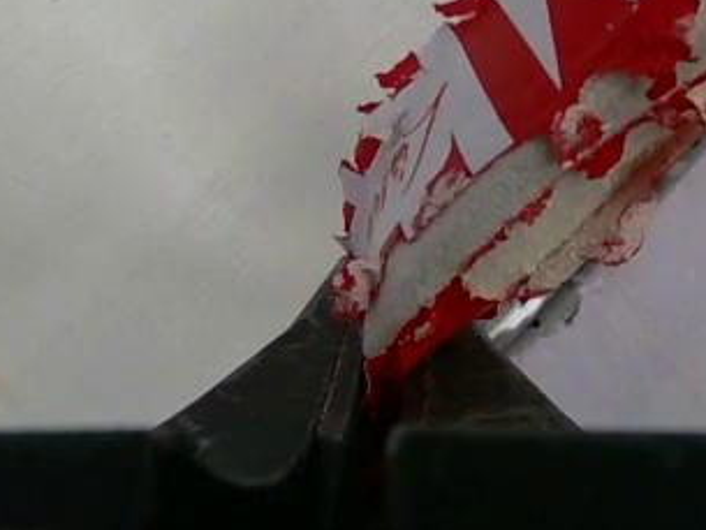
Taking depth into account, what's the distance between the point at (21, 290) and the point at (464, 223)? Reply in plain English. The point at (21, 290) and the point at (464, 223) are 24.6 centimeters apart.
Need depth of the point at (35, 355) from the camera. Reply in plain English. The point at (35, 355) sits 30.5 centimeters from the camera.
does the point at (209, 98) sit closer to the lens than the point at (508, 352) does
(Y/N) Y
